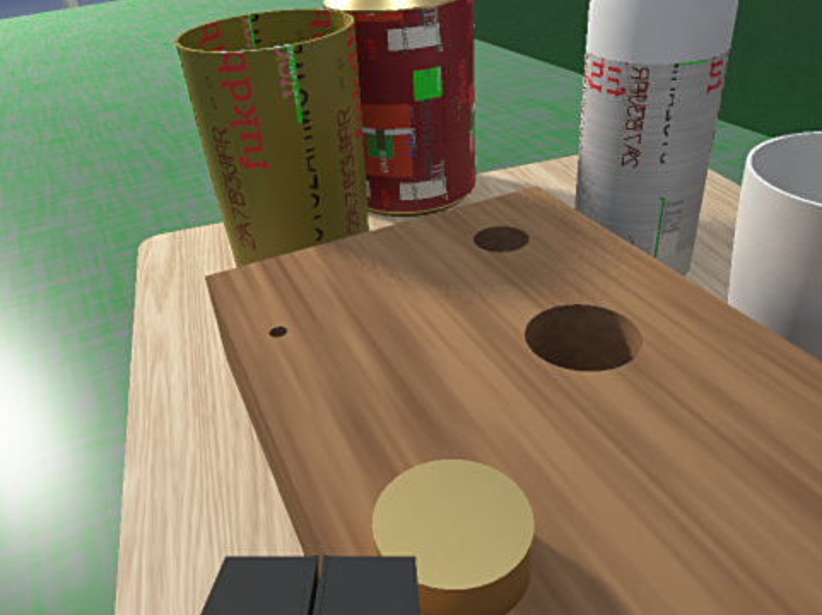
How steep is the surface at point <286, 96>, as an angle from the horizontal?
88 degrees

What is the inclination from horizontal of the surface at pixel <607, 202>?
90 degrees

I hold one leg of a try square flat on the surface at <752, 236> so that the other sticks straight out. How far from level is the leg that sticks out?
3 degrees

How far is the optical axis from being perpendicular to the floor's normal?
34 degrees

